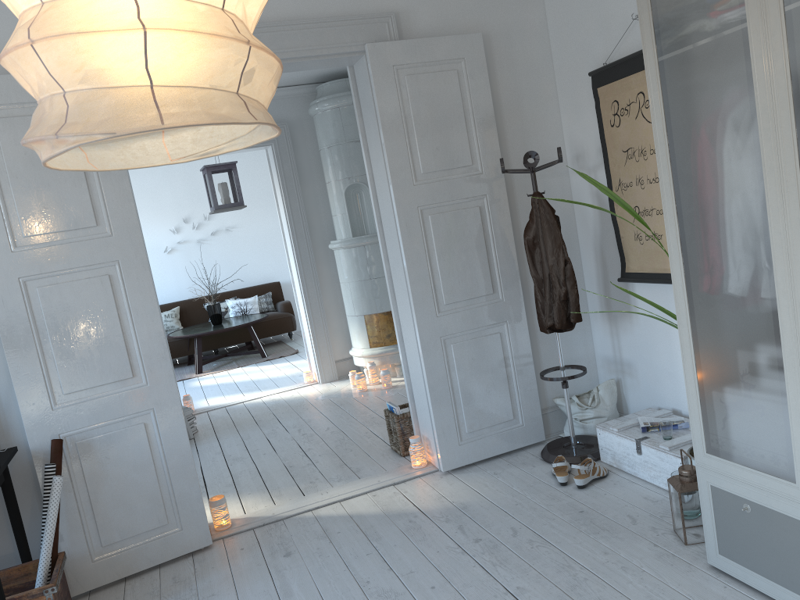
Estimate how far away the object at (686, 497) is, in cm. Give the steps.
Edges: (681, 449), (692, 543)
Actual size ≈ 37.7 cm
Size in the image = √((692 − 681)² + (543 − 449)²) = 95 px
Focal length ≈ 690 px
Depth = focal length × actual size / size in the image = 690 × 37.7 / 95 = 273.8 cm
